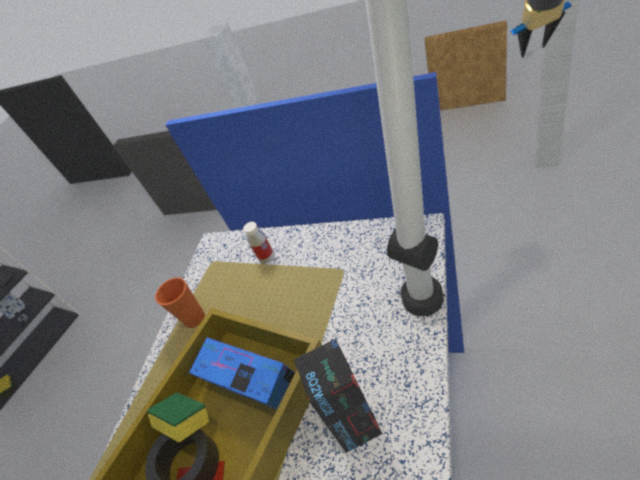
<question>Depth-wise, pixel x=163, y=412 or the bottle at x=259, y=243: which comes first?
(A) pixel x=163, y=412
(B) the bottle at x=259, y=243</question>
<answer>A</answer>
<question>Based on this photo, what's the distance between the bottle at x=259, y=243 and pixel x=613, y=414?
(A) 50.5 inches
(B) 8.4 inches
(C) 15.2 inches
(D) 27.7 inches</question>
<answer>A</answer>
<question>Depth estimate for the box at x=337, y=395, please.
(A) 23.4 inches
(B) 49.7 inches</question>
<answer>A</answer>
<question>Report the point-to-point distance between the box at x=337, y=395 and the cup at x=183, y=304.
(A) 31.9 inches
(B) 10.5 inches
(C) 18.3 inches</question>
<answer>C</answer>
<question>Is it pixel x=140, y=274 or the sponge at x=178, y=416 that's closer to the camera?
(A) pixel x=140, y=274
(B) the sponge at x=178, y=416</question>
<answer>B</answer>
<question>Give me the depth of the cup at x=183, y=304.
(A) 62.6 inches
(B) 36.6 inches</question>
<answer>B</answer>
